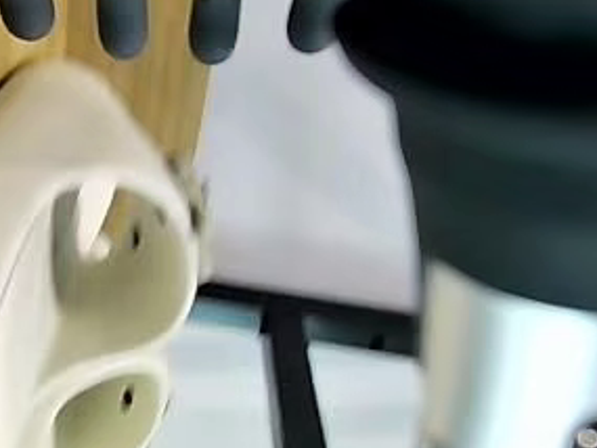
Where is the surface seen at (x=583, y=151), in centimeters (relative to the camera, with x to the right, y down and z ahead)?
(2.5, -0.7, 6.2)

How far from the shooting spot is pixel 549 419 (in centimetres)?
10.0

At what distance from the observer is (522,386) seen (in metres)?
0.095

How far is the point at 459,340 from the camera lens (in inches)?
3.82

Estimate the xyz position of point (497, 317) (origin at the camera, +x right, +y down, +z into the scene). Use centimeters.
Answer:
(2.5, 1.1, 8.9)

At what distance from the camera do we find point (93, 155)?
0.664ft

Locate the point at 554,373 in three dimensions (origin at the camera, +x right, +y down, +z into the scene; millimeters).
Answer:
(32, 19, 92)

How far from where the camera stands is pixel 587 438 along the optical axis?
0.101 m

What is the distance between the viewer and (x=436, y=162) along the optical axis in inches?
3.08

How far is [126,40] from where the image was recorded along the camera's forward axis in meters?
0.203

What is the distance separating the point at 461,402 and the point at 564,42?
0.062m

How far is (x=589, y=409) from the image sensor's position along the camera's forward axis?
9.5cm

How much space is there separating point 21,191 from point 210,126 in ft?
0.803

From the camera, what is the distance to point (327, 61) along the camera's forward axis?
1.314 ft
